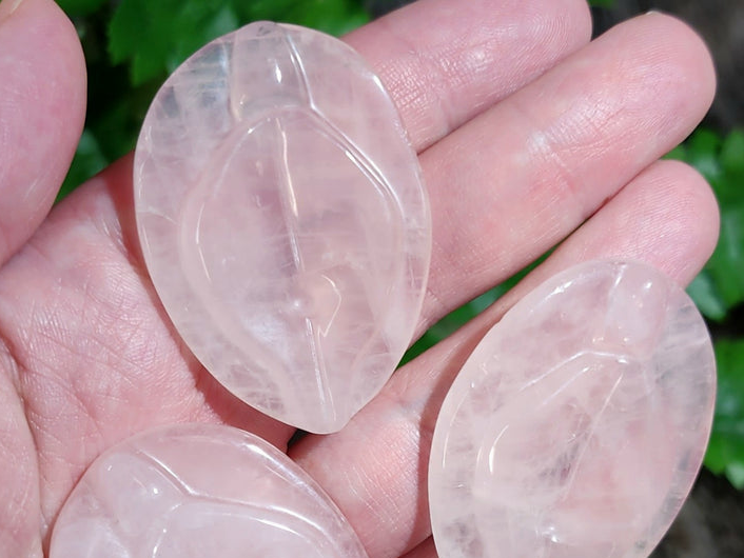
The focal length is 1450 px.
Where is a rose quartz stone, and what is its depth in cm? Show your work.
Location: (286, 222)
Opposite edges: (248, 26), (327, 431)
Span in the image = √((327 − 248)² + (431 − 26)²) = 413 px
Physical span ≈ 5.1 cm
Distance from the camera = focal length × physical span ÷ span in the image = 1450 × 5.1 ÷ 413 = 17.9 cm
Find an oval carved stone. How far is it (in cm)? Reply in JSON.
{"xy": [568, 445], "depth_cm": 18.3}
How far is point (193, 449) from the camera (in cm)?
17.9
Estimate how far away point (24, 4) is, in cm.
16.6
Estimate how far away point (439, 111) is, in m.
0.191
